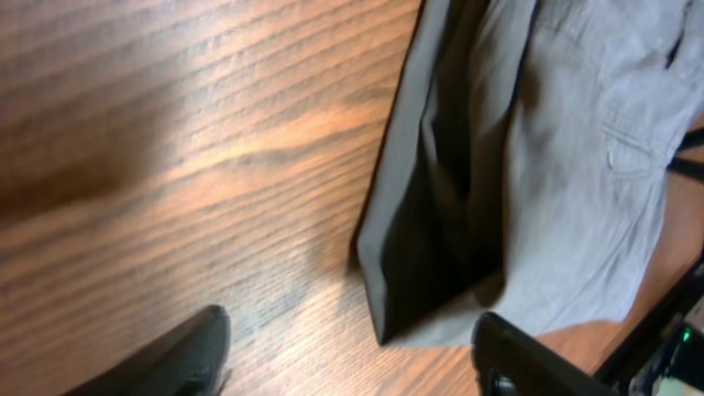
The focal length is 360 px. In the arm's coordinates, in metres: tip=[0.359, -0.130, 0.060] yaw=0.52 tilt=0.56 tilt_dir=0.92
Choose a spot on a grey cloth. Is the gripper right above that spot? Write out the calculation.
Grey cloth: at (551, 97)
Going straight down, the gripper lands at: (268, 240)
Gap right in the image: about 0.102 m
Gap up in the image: about 0.061 m
Image right, in the arm's axes = (cos(yaw), sin(yaw)) = (cos(0.52), sin(0.52)) = (0.868, 0.497)
Image up, in the arm's axes = (-sin(yaw), cos(yaw)) = (-0.497, 0.868)
Move = gap right * image right + gap up * image up = 0.102 * (0.868, 0.497) + 0.061 * (-0.497, 0.868) = (0.058, 0.104) m
New position = tip + move = (0.359, -0.130) + (0.058, 0.104) = (0.417, -0.026) m
Length of the move = sqrt(0.058^2 + 0.104^2) = 0.119 m
Lined up (within 0.02 m)? 0.119 >= 0.02, so no
